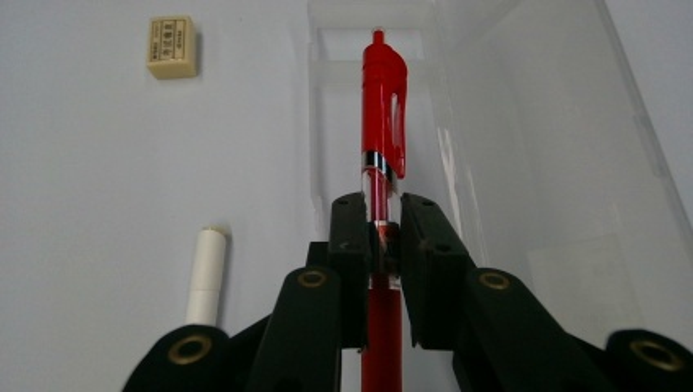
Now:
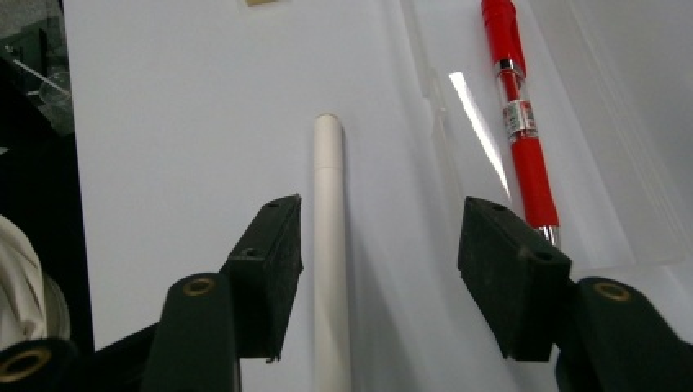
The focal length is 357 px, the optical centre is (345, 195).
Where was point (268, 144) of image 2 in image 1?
[153, 247]
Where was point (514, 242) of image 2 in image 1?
on the gripper
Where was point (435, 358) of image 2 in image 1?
out of view
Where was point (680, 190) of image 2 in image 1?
hidden
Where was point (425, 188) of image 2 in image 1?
hidden
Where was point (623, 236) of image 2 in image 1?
hidden
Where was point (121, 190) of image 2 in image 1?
out of view
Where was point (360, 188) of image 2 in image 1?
[238, 307]
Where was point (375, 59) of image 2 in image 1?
[276, 162]
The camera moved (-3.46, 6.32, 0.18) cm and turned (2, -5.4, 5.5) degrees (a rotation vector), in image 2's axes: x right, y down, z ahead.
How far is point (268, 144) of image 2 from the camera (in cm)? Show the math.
In image 1: (153, 247)
Lens distortion: small
Without the rotation = (153, 247) rotated by (-2, 5.4, -5.5) degrees = (199, 273)
Shift in y = 273 - 144 = 129 px
Pixels from centre = 273 - 195 = 78 px
Depth = (focal length * move down - pixels from centre * move ahead) / shift = (357 * 6.32 - 78 * 0.18) / 129 = (2256.24 - 14.04) / 129 = 2242.2 / 129 = 17.4 cm
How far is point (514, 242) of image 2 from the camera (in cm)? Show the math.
In image 1: it moves with the camera, so can't triangulate
Depth by eye ~ 7.5 cm
